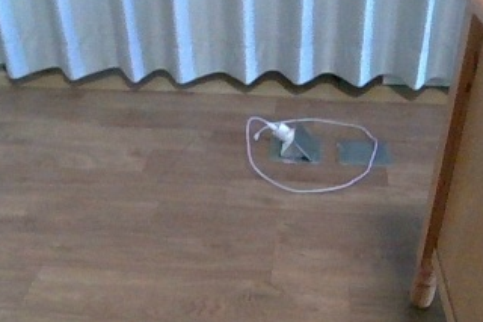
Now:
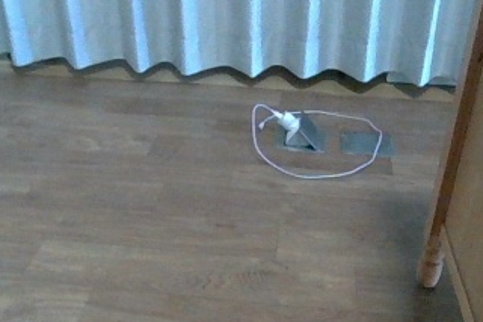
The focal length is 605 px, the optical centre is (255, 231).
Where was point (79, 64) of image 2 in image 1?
[74, 74]
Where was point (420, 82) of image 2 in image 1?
[415, 85]
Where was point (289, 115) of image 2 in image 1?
[283, 126]
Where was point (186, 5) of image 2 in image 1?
[178, 14]
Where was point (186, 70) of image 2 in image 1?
[181, 78]
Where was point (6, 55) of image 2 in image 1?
[2, 66]
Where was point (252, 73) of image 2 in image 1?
[247, 80]
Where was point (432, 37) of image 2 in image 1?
[427, 39]
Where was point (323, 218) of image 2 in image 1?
[318, 235]
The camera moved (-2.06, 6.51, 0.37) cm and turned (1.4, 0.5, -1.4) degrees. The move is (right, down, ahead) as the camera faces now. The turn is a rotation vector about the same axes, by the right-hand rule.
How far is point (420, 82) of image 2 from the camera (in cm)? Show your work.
Match in image 1: (415, 85)
Lens distortion: small
With the camera's turn undone = (415, 85) rotated by (-1.4, -0.5, 1.4) degrees = (412, 105)
Disparity in y = 105 − 82 = 23 px
Pixels from centre = 105 − 231 = -126 px
Depth = (focal length × move down − pixels from centre × move ahead) / disparity = (605 × 6.51 − (-126) × 0.37) / 23 = (3938.55 − (-46.62)) / 23 = 3985.17 / 23 = 173.3 cm
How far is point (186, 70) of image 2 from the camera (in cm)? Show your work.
Match in image 1: (181, 78)
Lens distortion: small
With the camera's turn undone = (181, 78) rotated by (-1.4, -0.5, 1.4) degrees = (180, 92)
Disparity in y = 92 − 70 = 22 px
Pixels from centre = 92 − 231 = -139 px
Depth = (focal length × move down − pixels from centre × move ahead) / disparity = (605 × 6.51 − (-139) × 0.37) / 22 = (3938.55 − (-51.43)) / 22 = 3989.98 / 22 = 181.4 cm
